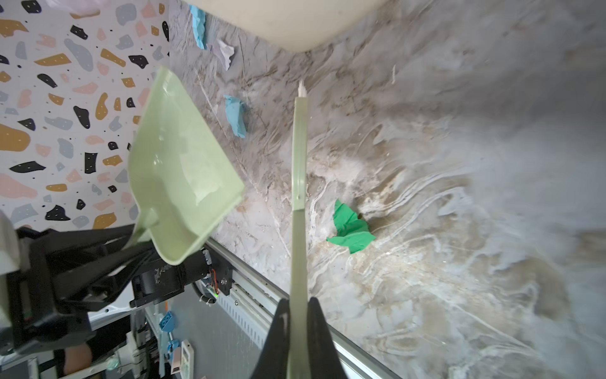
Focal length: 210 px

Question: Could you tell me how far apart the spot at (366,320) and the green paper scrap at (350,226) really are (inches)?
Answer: roughly 4.5 inches

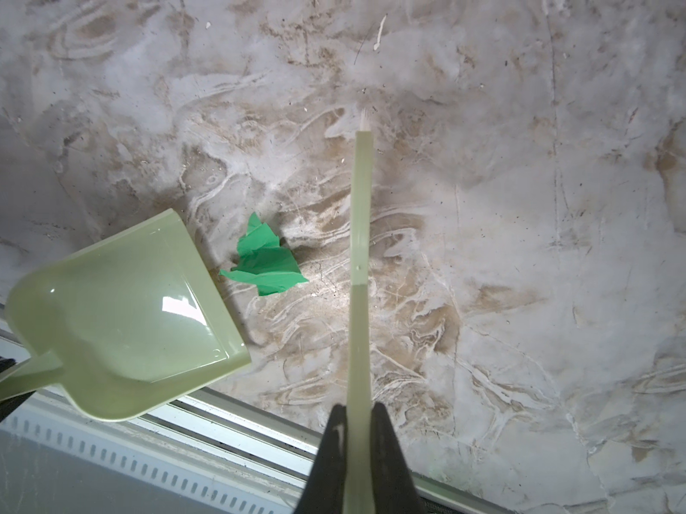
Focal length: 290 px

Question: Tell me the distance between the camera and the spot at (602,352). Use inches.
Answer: Maybe 9.4 inches.

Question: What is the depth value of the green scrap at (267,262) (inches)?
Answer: Roughly 8.9 inches.

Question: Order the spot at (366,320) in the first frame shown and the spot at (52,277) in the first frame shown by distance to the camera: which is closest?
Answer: Looks like the spot at (52,277) in the first frame shown.

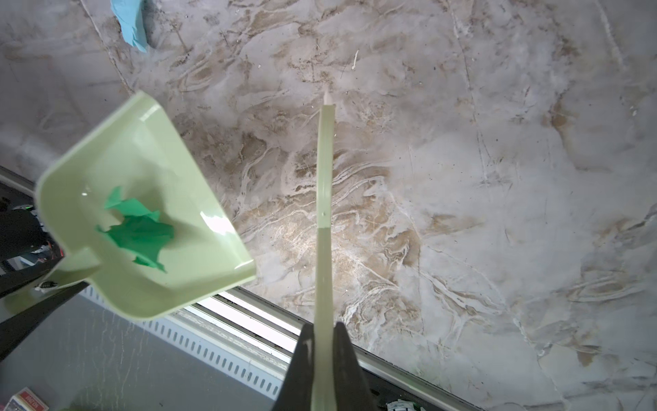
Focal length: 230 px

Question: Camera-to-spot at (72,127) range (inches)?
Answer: 12.7 inches.

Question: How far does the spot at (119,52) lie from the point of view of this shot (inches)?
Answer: That's 11.5 inches.

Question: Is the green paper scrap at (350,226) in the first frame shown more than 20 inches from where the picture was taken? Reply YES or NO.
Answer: NO

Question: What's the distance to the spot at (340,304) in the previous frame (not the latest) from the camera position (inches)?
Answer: Roughly 9.6 inches from the viewpoint.

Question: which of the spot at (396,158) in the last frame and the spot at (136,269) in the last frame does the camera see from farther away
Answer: The spot at (396,158) in the last frame lies farther out.

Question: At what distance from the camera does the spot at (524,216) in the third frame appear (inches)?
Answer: Close to 10.0 inches.

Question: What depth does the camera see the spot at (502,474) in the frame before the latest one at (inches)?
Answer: 11.4 inches, roughly.

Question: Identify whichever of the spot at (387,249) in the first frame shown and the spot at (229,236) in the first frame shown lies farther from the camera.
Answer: The spot at (229,236) in the first frame shown is further away.

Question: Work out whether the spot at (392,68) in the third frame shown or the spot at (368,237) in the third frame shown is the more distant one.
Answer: That's the spot at (368,237) in the third frame shown.

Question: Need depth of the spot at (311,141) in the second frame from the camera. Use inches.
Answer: Depth: 8.1 inches.

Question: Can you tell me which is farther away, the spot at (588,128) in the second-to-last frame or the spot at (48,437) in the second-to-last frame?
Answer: The spot at (48,437) in the second-to-last frame sits farther back.

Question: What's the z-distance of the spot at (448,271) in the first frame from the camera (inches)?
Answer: It's about 8.0 inches away.

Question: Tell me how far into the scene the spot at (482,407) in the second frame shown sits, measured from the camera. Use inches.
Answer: It's roughly 10.5 inches from the lens.

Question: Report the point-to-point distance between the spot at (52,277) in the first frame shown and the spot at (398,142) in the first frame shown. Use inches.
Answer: Approximately 13.3 inches.

